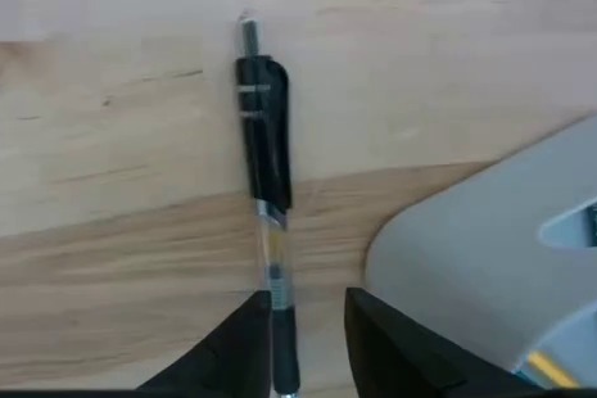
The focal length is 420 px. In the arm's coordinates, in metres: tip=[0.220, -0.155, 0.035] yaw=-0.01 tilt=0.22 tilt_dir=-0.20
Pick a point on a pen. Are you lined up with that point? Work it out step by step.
Pen: at (262, 81)
Where the gripper would land: (269, 241)
Error right in the image ≈ -0.004 m
Error up in the image ≈ 0.055 m
Image right, in the arm's axes = (cos(yaw), sin(yaw)) = (cos(-0.01), sin(-0.01)) = (1.000, -0.010)
Image up, in the arm's axes = (-sin(yaw), cos(yaw)) = (0.010, 1.000)
Move = error right × image right + error up × image up = -0.004 × (1.000, -0.010) + 0.055 × (0.010, 1.000) = (-0.003, 0.055) m
New position = tip + move = (0.220, -0.155) + (-0.003, 0.055) = (0.217, -0.100) m
Length of the move = √((-0.003)² + 0.055²) = 0.055 m
Lined up (within 0.02 m)? 0.055 ≥ 0.02, so no
